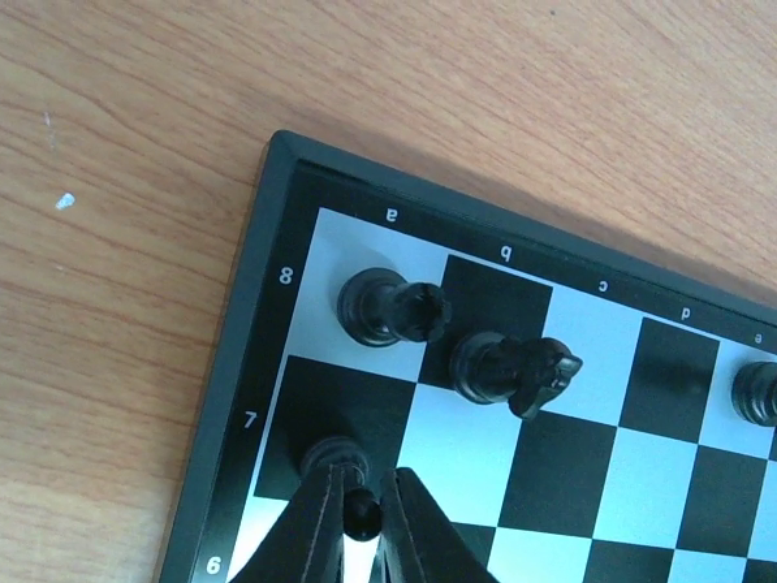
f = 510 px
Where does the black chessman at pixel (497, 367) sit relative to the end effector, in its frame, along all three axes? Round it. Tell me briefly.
Should be 1 inch right, 1 inch up and 1 inch forward.
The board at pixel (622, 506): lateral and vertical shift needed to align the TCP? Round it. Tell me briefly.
3 inches right and 1 inch down, roughly.
